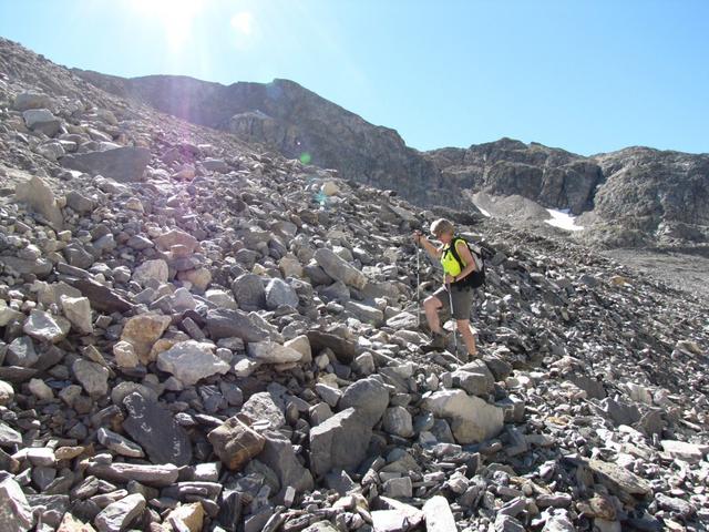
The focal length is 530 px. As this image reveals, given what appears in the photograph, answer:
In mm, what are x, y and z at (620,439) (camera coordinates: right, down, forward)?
(2723, 1772, 5453)

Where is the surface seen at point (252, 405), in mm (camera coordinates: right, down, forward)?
(-864, 1172, 4496)

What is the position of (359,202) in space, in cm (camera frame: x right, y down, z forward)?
(13, -168, 1405)

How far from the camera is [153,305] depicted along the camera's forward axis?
17.1ft

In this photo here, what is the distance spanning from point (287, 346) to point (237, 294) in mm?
1697

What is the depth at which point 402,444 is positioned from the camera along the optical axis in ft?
15.4

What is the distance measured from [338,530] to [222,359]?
1910 mm

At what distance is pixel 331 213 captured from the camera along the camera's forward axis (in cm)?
1179

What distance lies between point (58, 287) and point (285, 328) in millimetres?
2186

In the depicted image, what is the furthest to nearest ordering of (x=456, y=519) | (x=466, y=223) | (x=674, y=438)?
(x=466, y=223) > (x=674, y=438) > (x=456, y=519)

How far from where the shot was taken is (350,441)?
176 inches

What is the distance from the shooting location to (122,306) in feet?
16.6

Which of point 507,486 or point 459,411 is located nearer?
point 507,486

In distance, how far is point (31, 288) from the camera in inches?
188

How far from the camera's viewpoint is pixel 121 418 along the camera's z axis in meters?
4.04

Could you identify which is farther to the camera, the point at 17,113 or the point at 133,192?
the point at 17,113

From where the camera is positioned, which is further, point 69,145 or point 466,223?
point 466,223

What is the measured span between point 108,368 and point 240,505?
1.60m

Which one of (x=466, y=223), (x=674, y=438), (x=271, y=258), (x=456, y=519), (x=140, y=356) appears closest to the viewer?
(x=456, y=519)

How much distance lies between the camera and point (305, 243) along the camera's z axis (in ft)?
29.5

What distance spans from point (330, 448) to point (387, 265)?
232 inches

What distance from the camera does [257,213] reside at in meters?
9.61

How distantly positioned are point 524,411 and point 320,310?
280 centimetres
